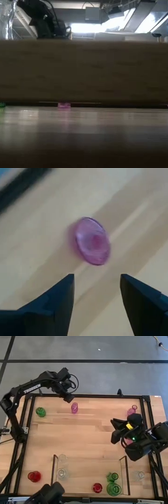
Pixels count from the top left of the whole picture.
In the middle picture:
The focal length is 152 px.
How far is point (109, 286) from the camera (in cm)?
28.1
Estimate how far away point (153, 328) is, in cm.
6.5
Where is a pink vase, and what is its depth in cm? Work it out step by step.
Pixel: (93, 241)
Opposite edges: (78, 220), (105, 262)
Span in the image = √((105 − 78)² + (262 − 220)²) = 50 px
True span ≈ 6.4 cm
Depth = focal length × true span ÷ span in the image = 152 × 6.4 ÷ 50 = 19.5 cm
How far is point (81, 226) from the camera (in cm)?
18.7
